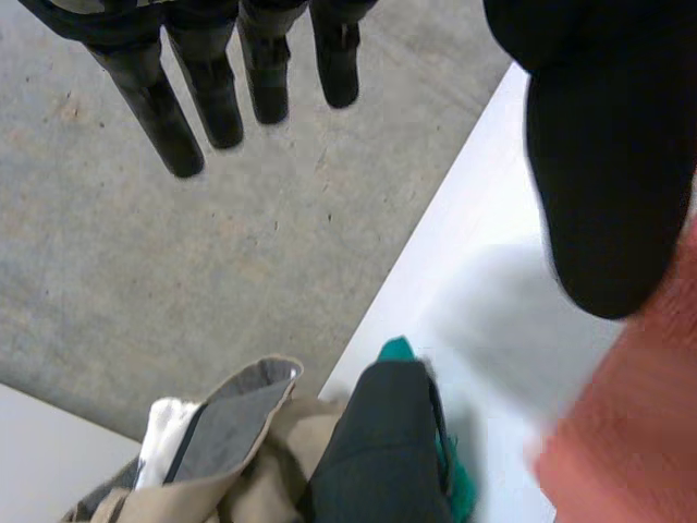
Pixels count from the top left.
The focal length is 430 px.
- In terms of distance from the camera, does the spot at (518, 466) exceed the spot at (316, 107)?
- no
- I'm trying to figure out if the spot at (518, 505) or the spot at (314, 497) is closer to the camera. Which?
- the spot at (518, 505)
- Of the spot at (282, 169) and the spot at (354, 447), which is a longer way from the camera?
- the spot at (282, 169)
- Distance of the spot at (351, 478) from camera < 300 millimetres?
- yes
- Checking: how far is the spot at (518, 466) from the spot at (314, 497) in mm? No need to be exact. Don't use digits.
- ninety-six millimetres
- Please determine how far apart the spot at (518, 505) and the spot at (354, 447) are. Report lengths in mm. No need to be exact. Don't use digits.
- seventy-one millimetres
